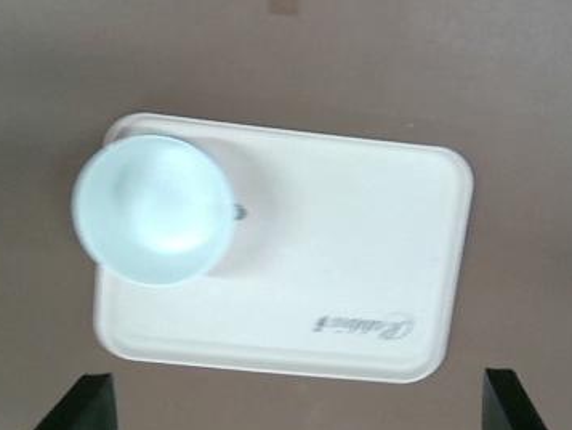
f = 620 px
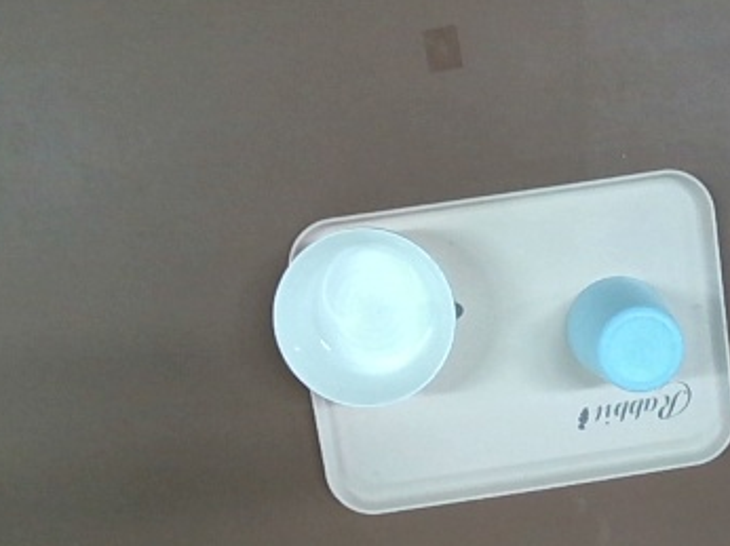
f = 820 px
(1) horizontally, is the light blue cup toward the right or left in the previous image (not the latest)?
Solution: left
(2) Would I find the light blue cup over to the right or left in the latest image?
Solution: right
